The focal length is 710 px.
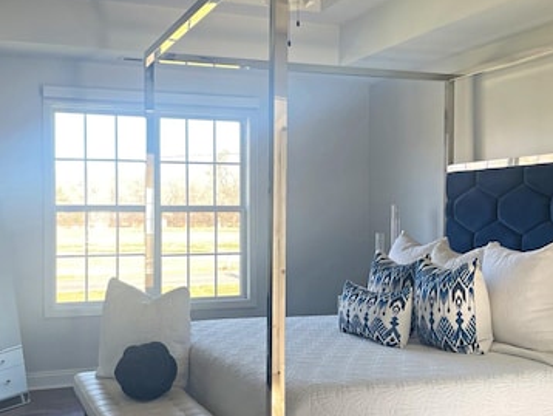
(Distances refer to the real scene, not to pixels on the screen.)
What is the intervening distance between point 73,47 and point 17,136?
874 millimetres

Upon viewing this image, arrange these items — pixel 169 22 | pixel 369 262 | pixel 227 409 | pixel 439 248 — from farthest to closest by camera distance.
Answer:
pixel 369 262
pixel 169 22
pixel 439 248
pixel 227 409

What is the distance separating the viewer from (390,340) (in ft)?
11.1

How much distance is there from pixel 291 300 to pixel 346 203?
3.31 ft

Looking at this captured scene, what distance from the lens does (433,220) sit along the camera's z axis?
5440mm

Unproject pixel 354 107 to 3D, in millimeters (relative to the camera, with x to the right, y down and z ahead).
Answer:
(702, -905, 6423)

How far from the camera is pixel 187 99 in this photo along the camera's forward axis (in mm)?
5900

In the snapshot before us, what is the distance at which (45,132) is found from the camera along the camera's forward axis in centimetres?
546

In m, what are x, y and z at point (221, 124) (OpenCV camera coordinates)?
(-0.47, -0.72, 6.10)

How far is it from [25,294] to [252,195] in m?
2.04

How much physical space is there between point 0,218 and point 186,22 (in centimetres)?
262

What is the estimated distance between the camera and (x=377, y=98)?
6.32 m

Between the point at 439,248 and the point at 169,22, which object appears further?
the point at 169,22

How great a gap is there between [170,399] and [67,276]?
2.72 meters

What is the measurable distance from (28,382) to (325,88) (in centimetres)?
348

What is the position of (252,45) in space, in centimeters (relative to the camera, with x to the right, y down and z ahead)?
(-19, -127, 557)

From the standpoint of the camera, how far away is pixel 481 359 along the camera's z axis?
3.08 metres

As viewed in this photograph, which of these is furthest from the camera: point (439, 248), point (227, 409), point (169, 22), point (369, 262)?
point (369, 262)

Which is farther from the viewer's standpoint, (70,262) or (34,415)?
(70,262)

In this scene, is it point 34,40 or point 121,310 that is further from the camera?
point 34,40

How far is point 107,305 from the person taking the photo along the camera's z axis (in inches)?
138

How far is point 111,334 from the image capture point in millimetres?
3465

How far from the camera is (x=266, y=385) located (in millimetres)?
2544
